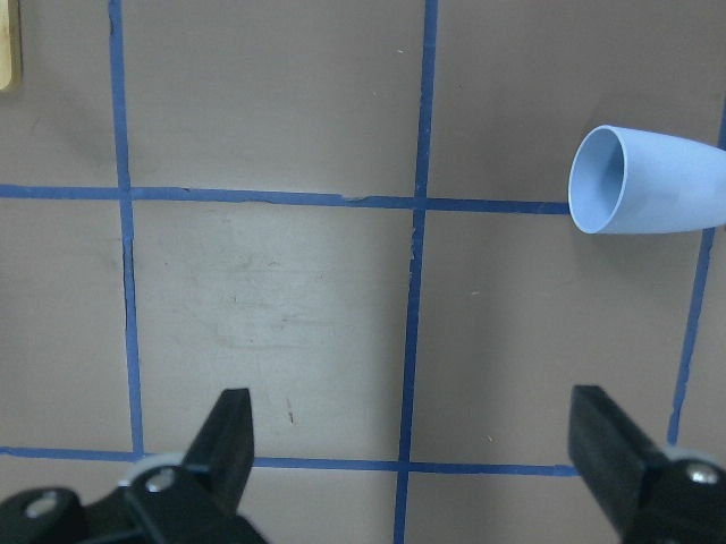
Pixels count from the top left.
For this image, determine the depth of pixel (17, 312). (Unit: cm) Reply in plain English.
From the lens, pixel (17, 312) is about 45.0 cm away.
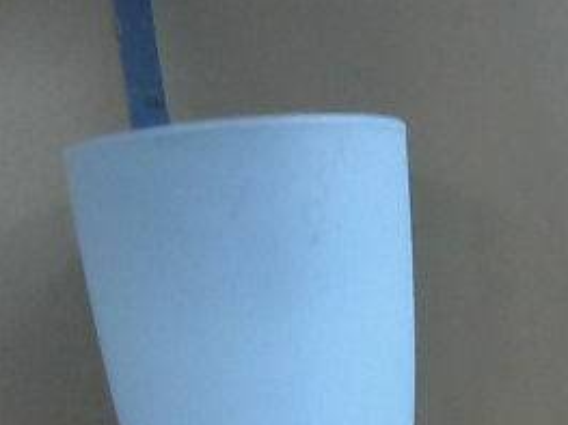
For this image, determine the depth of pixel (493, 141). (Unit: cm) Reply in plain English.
From the lens, pixel (493, 141) is about 28.6 cm away.
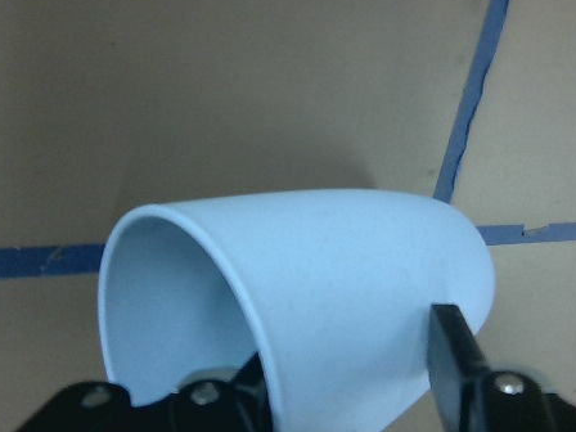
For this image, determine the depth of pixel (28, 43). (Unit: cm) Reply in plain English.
From the lens, pixel (28, 43) is about 15.6 cm away.
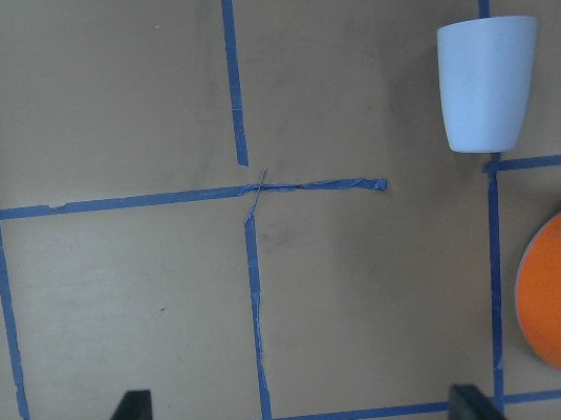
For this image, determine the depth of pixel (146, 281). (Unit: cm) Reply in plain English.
From the lens, pixel (146, 281) is about 47.4 cm away.
